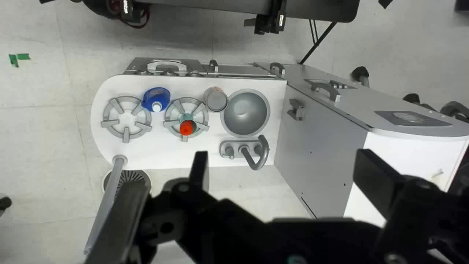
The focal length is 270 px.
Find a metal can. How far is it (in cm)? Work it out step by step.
Position in the image: (215, 98)
Endpoints: (205, 105), (225, 93)
Size in pixels = √((225 - 205)² + (105 - 93)²) = 23 px
Actual size ≈ 6.3 cm
Depth = focal length × actual size / size in pixels = 270 × 6.3 / 23 = 74.0 cm
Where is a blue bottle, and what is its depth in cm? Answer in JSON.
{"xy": [157, 96], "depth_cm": 69.7}
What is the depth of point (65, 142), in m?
1.205
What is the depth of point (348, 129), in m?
0.568
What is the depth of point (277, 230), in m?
0.081
